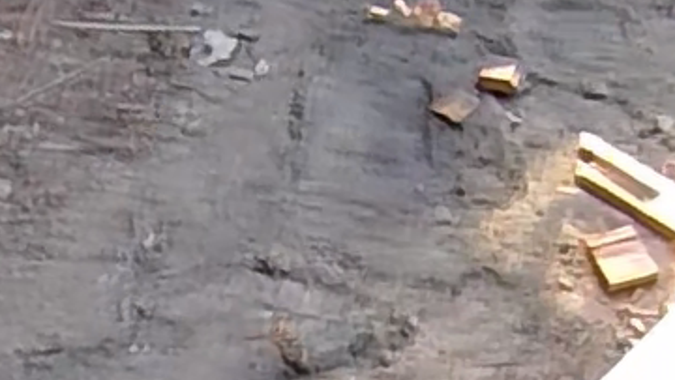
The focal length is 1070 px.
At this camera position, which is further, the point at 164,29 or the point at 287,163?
the point at 164,29

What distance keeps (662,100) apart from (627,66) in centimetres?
6.7

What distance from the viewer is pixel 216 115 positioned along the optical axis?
1.063m

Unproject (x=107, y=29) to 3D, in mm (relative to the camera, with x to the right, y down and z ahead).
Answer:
(-241, -170, 1156)

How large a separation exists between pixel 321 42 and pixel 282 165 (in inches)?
7.74

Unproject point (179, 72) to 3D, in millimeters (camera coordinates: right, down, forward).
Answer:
(-160, -120, 1107)

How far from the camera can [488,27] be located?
3.789ft

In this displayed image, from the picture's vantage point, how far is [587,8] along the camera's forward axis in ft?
3.975

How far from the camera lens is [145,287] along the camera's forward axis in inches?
34.74

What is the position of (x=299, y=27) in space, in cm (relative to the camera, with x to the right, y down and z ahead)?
(-4.1, -17.4, 115.4)

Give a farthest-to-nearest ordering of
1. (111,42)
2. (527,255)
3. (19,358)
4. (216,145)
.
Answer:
1. (111,42)
2. (216,145)
3. (527,255)
4. (19,358)

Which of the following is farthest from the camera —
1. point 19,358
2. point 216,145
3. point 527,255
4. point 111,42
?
point 111,42

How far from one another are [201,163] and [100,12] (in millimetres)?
272

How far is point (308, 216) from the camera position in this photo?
3.127ft

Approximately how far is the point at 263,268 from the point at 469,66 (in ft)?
1.099

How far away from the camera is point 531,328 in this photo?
2.815 ft

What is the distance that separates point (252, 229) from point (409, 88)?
0.245 metres

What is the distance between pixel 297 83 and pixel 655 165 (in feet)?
1.196

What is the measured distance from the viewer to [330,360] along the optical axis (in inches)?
32.87

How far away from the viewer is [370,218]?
95.1cm

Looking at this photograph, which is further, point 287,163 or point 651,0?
point 651,0

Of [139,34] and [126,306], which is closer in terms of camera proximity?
[126,306]

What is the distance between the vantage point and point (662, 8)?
121.4cm
